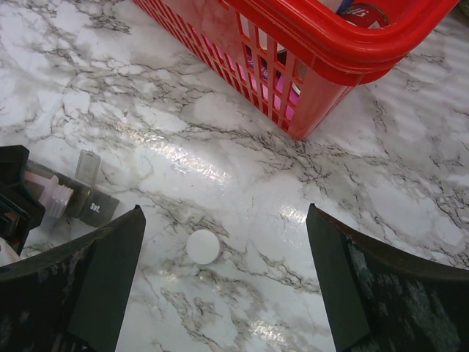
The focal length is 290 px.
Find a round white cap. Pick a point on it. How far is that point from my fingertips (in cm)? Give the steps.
Where the fingertips would meet: at (224, 215), depth ≈ 14.9 cm
Round white cap: at (202, 247), depth ≈ 32.5 cm
Forward = object depth − fingertip depth = 32.5 − 14.9 = 17.6 cm
Right of the fingertips ≈ -3.2 cm
Down from the fingertips ≈ 5.9 cm
Straight-line distance = √(forward² + right² + down²) = √(17.6² + (-3.2)² + 5.9²) = 18.8 cm
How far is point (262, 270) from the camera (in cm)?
32.4
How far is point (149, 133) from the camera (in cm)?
36.7
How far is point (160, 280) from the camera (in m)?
0.334
